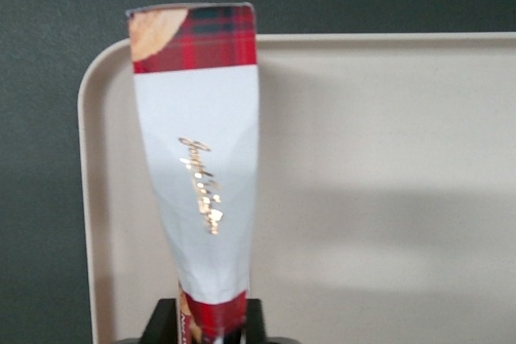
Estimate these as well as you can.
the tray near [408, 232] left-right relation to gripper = right
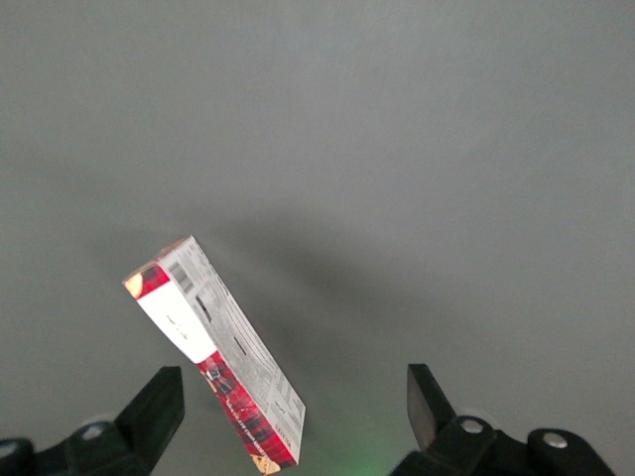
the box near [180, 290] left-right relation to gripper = left
